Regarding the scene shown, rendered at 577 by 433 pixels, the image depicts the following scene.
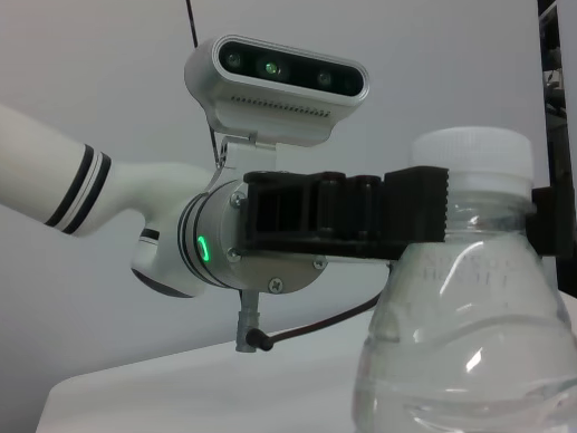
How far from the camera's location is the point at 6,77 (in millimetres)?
716

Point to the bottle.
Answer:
(471, 347)

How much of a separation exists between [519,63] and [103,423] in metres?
0.61

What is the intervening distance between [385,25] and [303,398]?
16.78 inches

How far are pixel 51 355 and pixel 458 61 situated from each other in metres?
0.58

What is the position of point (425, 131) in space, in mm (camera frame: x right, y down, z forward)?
(164, -102, 812)

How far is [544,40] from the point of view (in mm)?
823

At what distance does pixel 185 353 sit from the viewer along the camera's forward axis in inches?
30.99

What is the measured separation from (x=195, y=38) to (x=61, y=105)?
0.532ft

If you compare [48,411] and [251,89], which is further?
[48,411]

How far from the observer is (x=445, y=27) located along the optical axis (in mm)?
789

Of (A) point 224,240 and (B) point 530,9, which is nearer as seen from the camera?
(A) point 224,240

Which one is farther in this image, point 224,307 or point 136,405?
point 224,307

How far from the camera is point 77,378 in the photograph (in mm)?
764

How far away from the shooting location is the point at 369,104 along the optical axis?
2.603ft

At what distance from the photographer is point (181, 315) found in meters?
0.80

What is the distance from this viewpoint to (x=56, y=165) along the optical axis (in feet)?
1.39

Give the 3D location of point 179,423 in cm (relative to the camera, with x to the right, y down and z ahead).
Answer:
(-10.1, 19.1, 62.5)
